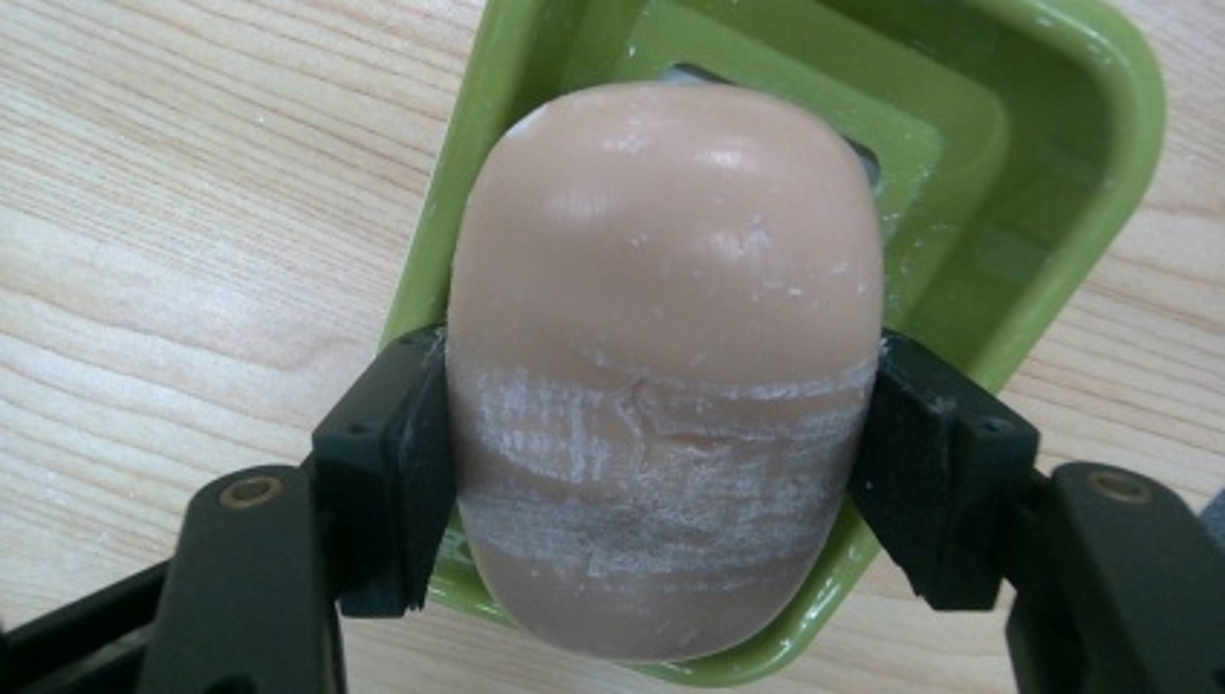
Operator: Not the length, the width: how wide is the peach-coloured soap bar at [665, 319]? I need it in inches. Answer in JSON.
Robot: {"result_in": 2.1}
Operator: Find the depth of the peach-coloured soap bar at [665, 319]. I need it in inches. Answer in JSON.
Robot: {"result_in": 2.6}
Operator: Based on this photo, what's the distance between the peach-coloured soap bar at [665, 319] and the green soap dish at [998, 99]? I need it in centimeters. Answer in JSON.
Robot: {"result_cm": 7.8}
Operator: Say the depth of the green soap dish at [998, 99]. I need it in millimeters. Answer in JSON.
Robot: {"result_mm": 102}
